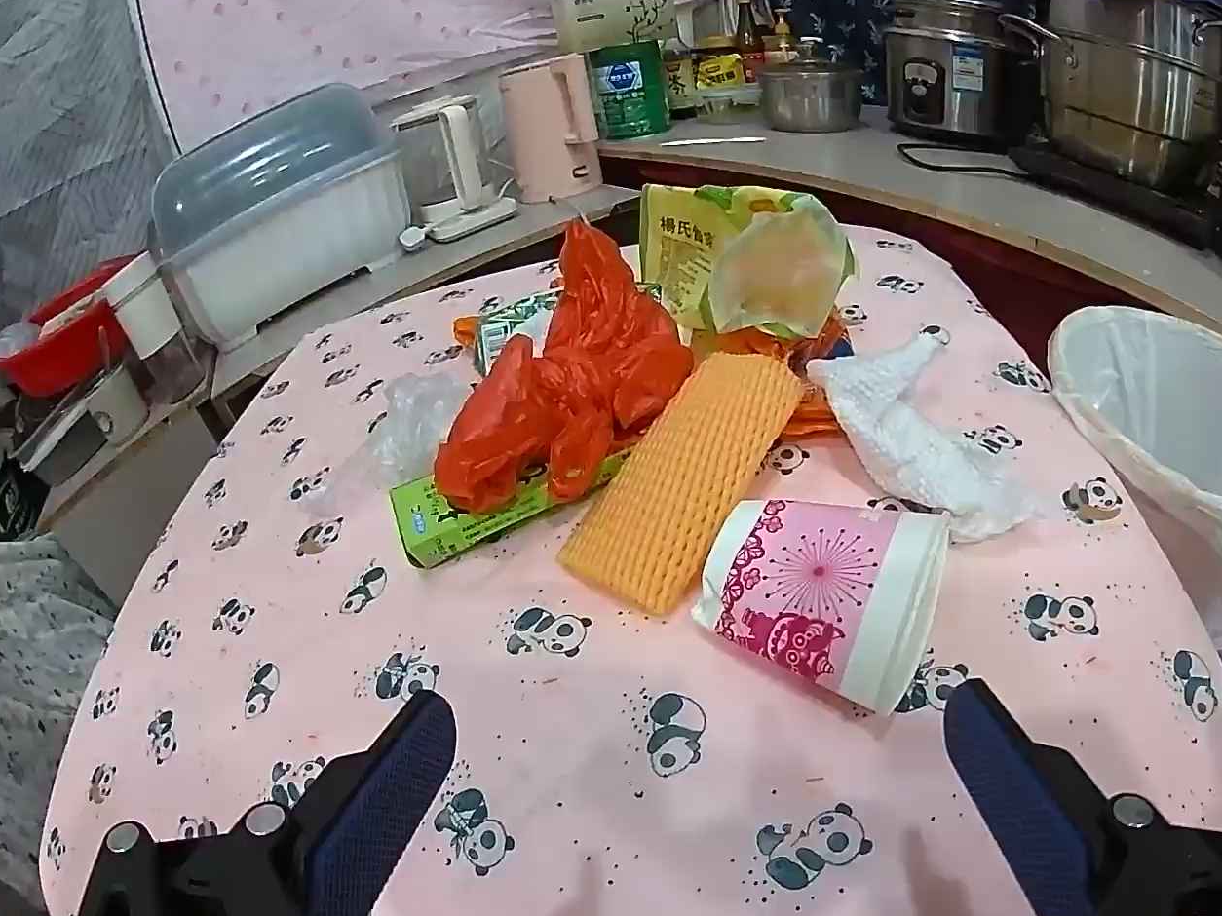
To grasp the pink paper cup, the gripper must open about 87 mm.
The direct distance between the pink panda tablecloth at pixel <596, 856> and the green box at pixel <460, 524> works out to 168 mm.
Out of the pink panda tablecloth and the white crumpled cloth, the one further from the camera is the white crumpled cloth.
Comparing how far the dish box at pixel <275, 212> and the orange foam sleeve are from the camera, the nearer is the orange foam sleeve.
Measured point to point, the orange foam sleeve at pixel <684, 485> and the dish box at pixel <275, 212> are 759 mm apart.
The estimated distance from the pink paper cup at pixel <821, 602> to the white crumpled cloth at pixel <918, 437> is 107 mm.
